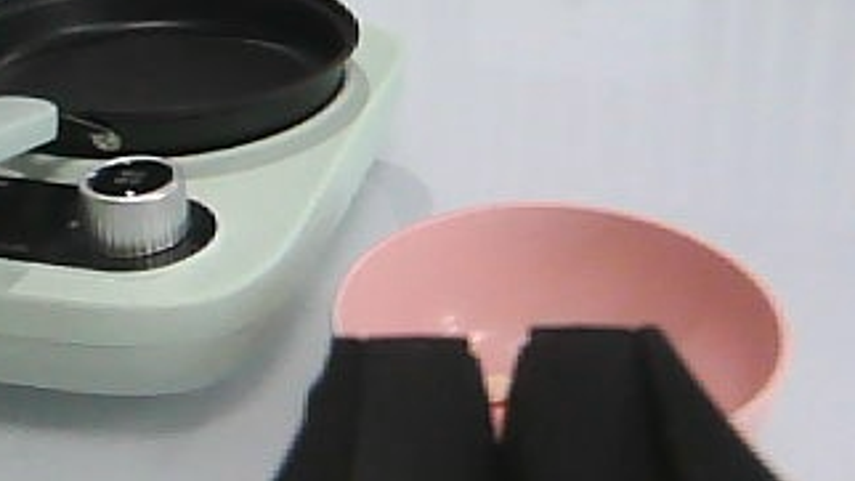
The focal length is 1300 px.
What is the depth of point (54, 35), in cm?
56.9
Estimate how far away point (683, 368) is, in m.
0.10
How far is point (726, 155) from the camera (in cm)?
62.7
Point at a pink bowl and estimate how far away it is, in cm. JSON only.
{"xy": [484, 275], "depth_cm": 42.9}
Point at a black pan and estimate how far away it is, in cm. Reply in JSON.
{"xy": [152, 62], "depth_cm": 55.8}
